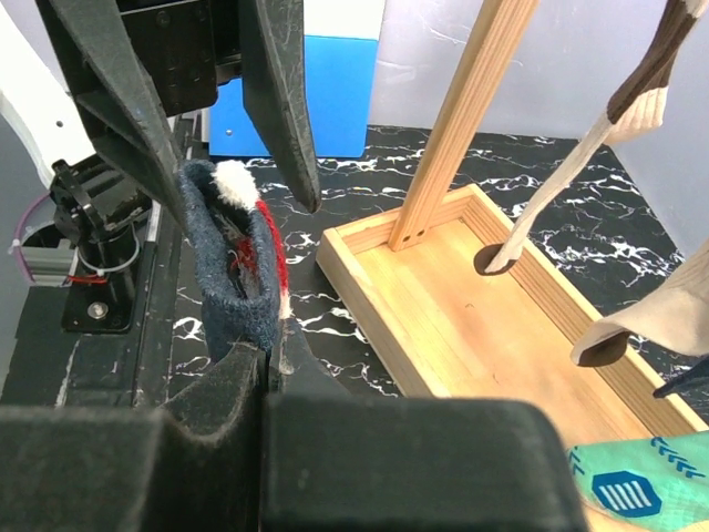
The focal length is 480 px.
I want to know the distance between the gripper fingertips and the teal-green sock. Reply in plain English.
=> It measures 0.411m.
